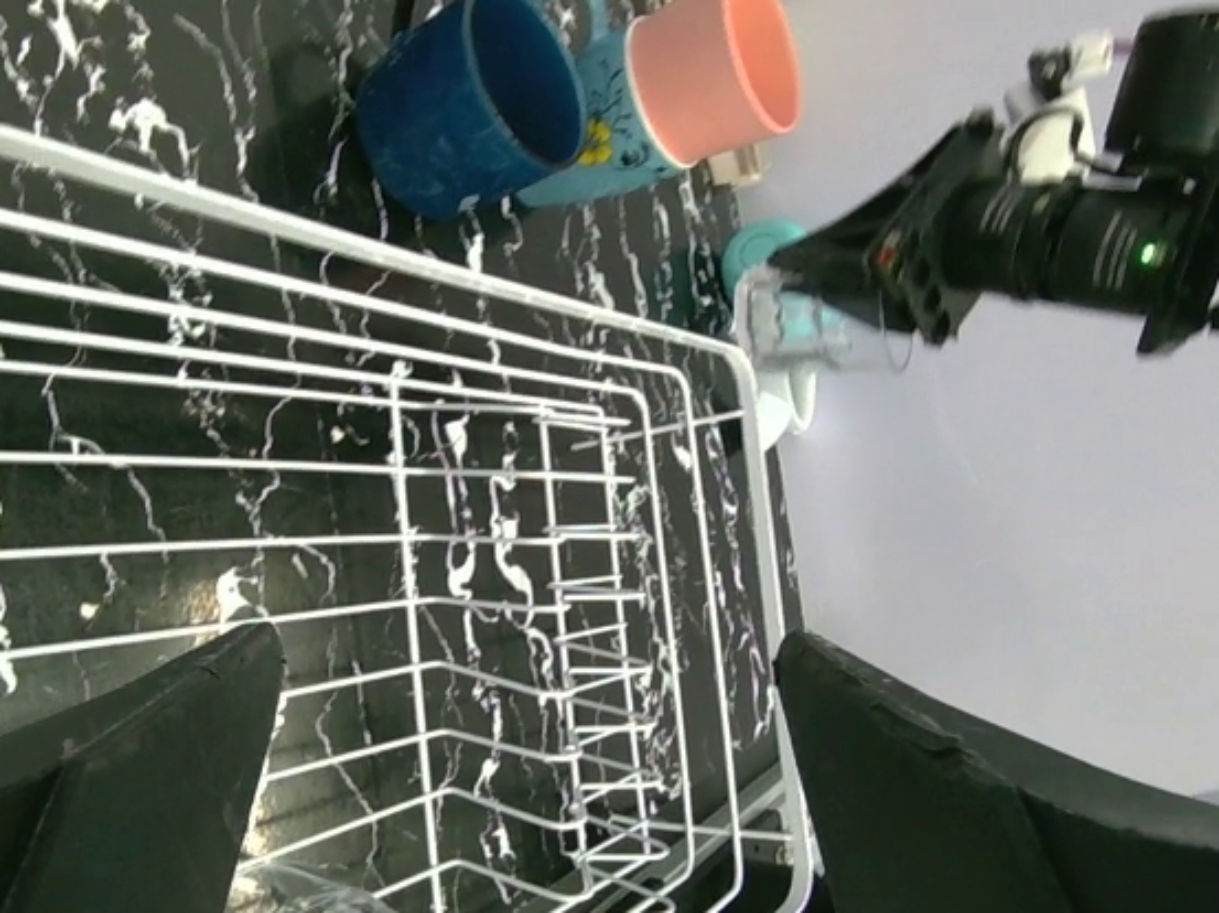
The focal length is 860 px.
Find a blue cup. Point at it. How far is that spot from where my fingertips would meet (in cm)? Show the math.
Where the fingertips would meet: pixel (532, 640), depth ~ 14.9 cm
Blue cup: pixel (468, 111), depth ~ 38.2 cm
Ahead = object depth - fingertip depth = 38.2 - 14.9 = 23.3 cm
Right of the fingertips ~ -3.1 cm
Down from the fingertips ~ -20.6 cm
Total distance = sqrt(ahead**2 + right**2 + down**2) = sqrt(23.3**2 + (-3.1)**2 + (-20.6)**2) = 31.3 cm
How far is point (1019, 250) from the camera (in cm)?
40.4
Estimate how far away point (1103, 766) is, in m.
0.736
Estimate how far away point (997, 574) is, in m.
0.772
